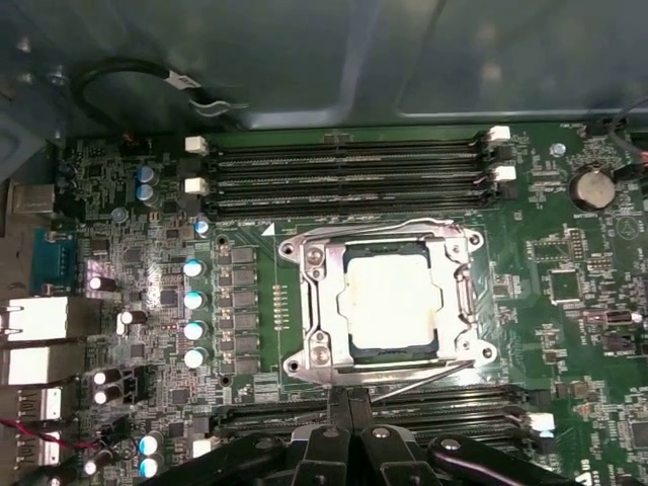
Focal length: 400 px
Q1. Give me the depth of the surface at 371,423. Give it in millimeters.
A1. 119 millimeters, roughly.

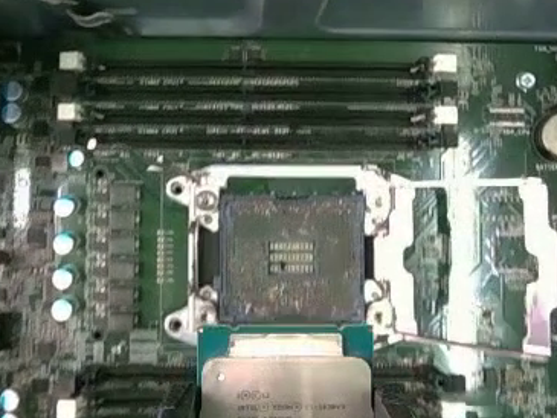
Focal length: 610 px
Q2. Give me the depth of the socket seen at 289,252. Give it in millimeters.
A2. 251 millimeters, roughly.

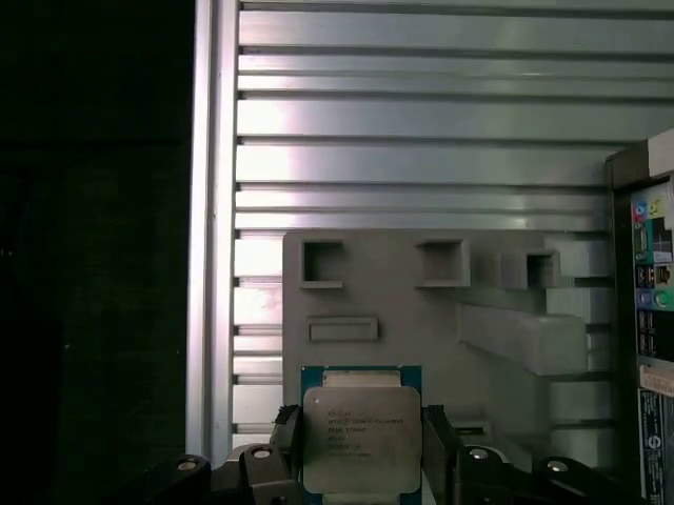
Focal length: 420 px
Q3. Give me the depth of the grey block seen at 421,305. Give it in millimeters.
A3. 342 millimeters, roughly.

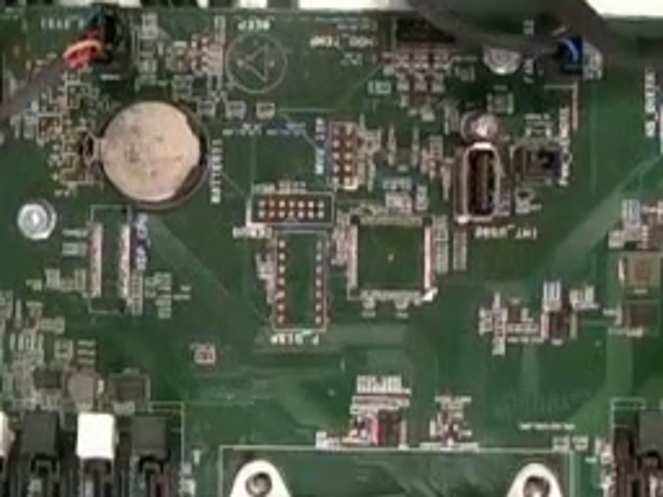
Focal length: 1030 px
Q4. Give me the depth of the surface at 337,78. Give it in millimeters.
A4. 211 millimeters, roughly.

